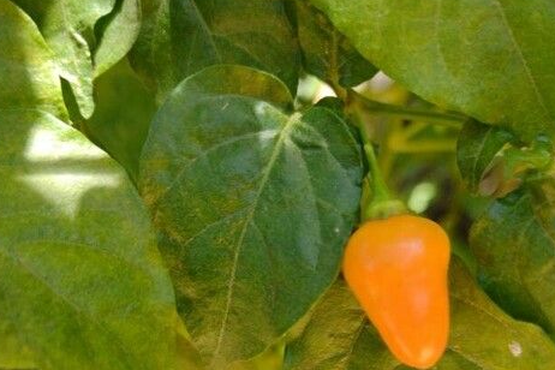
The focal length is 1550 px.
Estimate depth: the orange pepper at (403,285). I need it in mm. The depth is 261 mm.
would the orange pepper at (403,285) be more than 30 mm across nope
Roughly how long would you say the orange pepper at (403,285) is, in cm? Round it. Approximately 3 cm.
